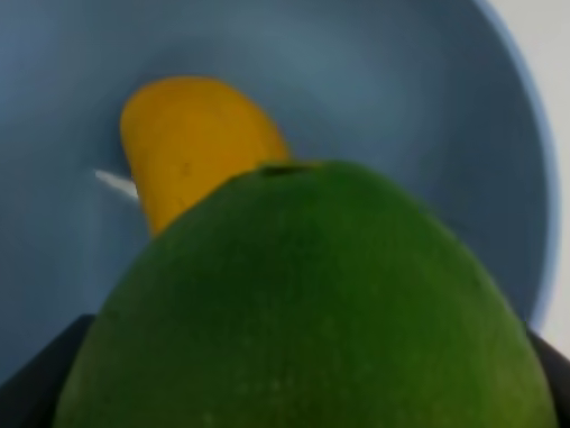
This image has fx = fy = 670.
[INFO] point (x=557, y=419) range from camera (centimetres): 9
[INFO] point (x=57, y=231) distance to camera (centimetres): 25
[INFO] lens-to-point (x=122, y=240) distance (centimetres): 26
